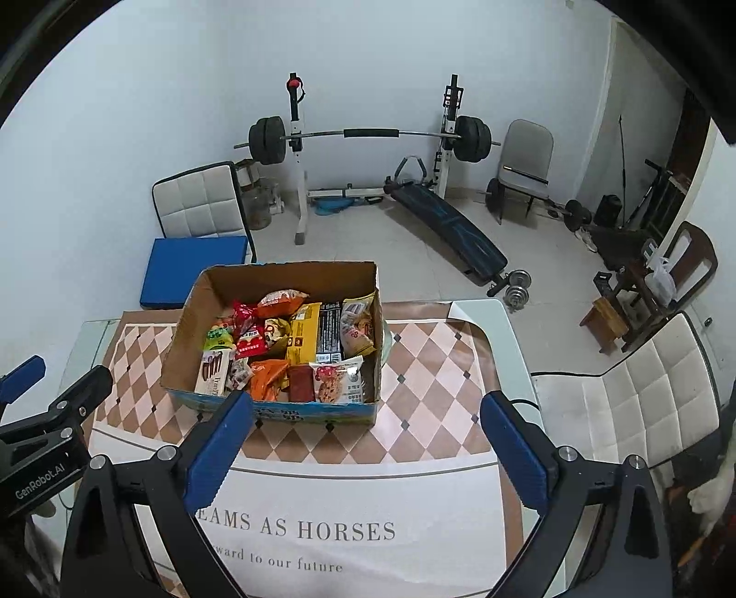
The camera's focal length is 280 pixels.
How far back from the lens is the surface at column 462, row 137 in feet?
4.8
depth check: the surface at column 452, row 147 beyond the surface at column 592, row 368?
Yes
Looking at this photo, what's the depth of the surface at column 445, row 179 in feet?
5.9
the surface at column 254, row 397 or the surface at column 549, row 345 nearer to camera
surface at column 254, row 397
